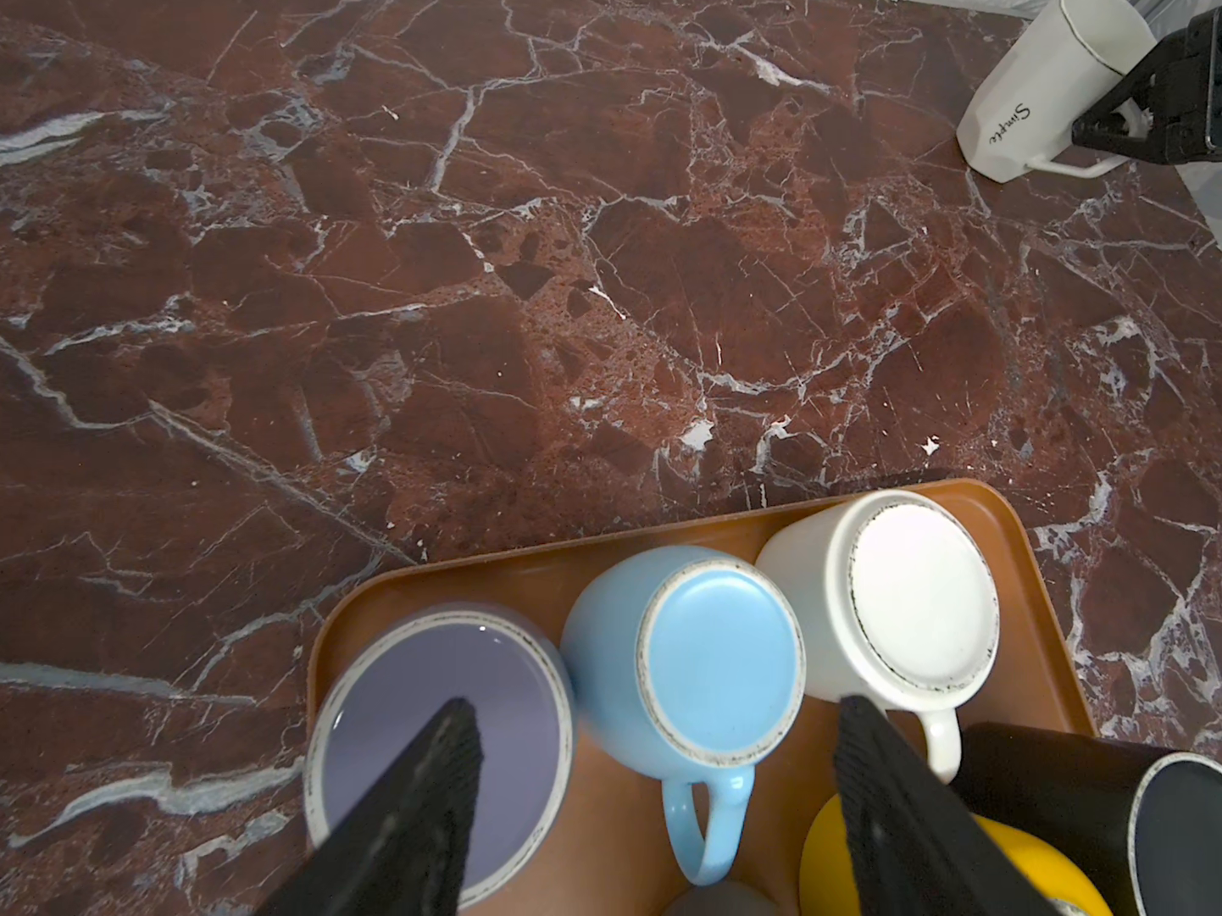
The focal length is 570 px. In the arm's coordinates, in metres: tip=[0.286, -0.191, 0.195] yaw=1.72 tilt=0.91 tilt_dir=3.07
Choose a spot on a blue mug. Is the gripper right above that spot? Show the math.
Blue mug: at (680, 646)
Where the gripper would land: (569, 707)
Offset right in the picture ≈ 0.032 m
Offset up in the picture ≈ 0.015 m
Picture right, in the arm's axes = (cos(yaw), sin(yaw)) = (cos(1.72), sin(1.72)) = (-0.149, 0.989)
Picture up, in the arm's axes = (-sin(yaw), cos(yaw)) = (-0.989, -0.149)
Move = offset right · picture right + offset up · picture up = 0.032 · (-0.149, 0.989) + 0.015 · (-0.989, -0.149) = (-0.020, 0.029) m
New position = tip + move = (0.286, -0.191) + (-0.020, 0.029) = (0.266, -0.162) m
Length of the move = √((-0.020)² + 0.029²) = 0.035 m
Lined up (within 0.02 m)? 0.035 ≥ 0.02, so no
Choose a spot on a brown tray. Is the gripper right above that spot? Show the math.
Brown tray: at (602, 868)
Where the gripper would land: (569, 707)
Offset right in the picture ≈ 0.030 m
Offset up in the picture ≈ -0.061 m
Picture right, in the arm's axes = (cos(yaw), sin(yaw)) = (cos(1.72), sin(1.72)) = (-0.149, 0.989)
Picture up, in the arm's axes = (-sin(yaw), cos(yaw)) = (-0.989, -0.149)
Move = offset right · picture right + offset up · picture up = 0.030 · (-0.149, 0.989) + (-0.061) · (-0.989, -0.149) = (0.056, 0.039) m
New position = tip + move = (0.286, -0.191) + (0.056, 0.039) = (0.342, -0.152) m
Length of the move = √(0.056² + 0.039²) = 0.068 m
Lined up (within 0.02 m)? 0.068 ≥ 0.02, so no
